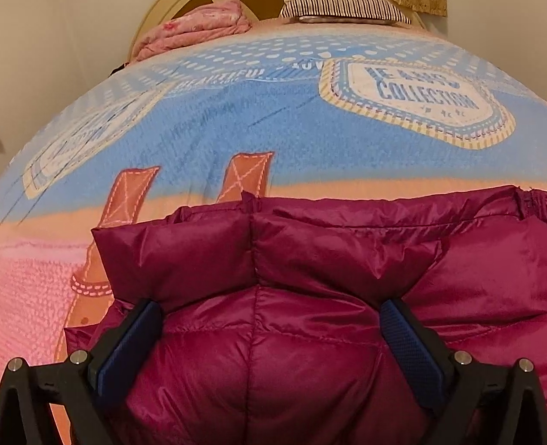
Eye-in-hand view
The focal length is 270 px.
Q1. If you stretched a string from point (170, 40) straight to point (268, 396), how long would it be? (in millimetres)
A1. I'd say 1255 millimeters.

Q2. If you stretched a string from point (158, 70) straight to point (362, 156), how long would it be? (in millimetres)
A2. I'd say 689 millimeters.

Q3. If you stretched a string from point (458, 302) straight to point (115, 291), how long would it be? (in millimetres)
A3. I'd say 153 millimeters.

